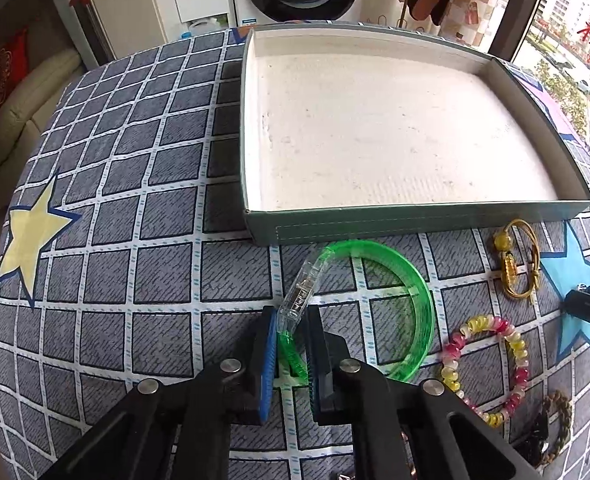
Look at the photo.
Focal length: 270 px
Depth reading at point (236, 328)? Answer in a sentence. From the viewpoint of this photo, point (236, 328) is 126 mm away.
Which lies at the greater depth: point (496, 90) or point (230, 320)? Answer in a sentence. Between point (496, 90) and point (230, 320), the greater distance from the camera belongs to point (496, 90).
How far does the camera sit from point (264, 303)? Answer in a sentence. Point (264, 303) is at a depth of 131 mm.
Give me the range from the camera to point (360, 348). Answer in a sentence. The camera's distance to point (360, 348) comes out to 121 mm.
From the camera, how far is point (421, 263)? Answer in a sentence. In camera coordinates, point (421, 263) has a depth of 139 mm.
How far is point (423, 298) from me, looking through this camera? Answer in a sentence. In this image, the depth of point (423, 298) is roughly 130 mm.
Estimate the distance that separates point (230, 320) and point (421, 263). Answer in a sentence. A string stretched from point (230, 320) to point (421, 263) would measure 107 mm.
